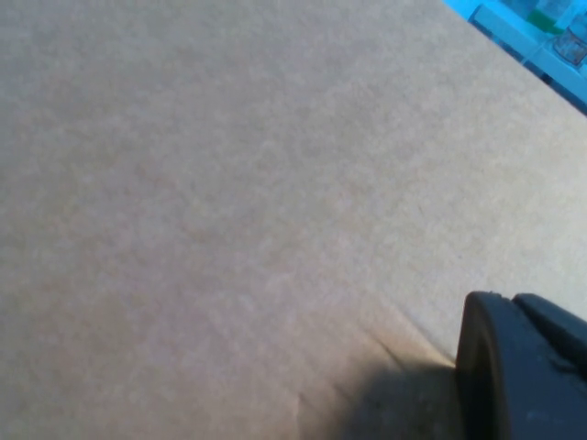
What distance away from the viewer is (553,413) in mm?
75

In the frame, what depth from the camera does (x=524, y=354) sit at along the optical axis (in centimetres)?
9.2

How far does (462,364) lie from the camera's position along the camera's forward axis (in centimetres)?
11.6

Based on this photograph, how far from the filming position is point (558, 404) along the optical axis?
78 mm

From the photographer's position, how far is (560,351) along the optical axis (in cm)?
9.5

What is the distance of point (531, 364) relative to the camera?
3.51 inches

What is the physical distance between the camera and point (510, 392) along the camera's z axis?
8.0 centimetres

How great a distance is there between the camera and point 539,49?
2.994 ft

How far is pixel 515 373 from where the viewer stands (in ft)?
0.282
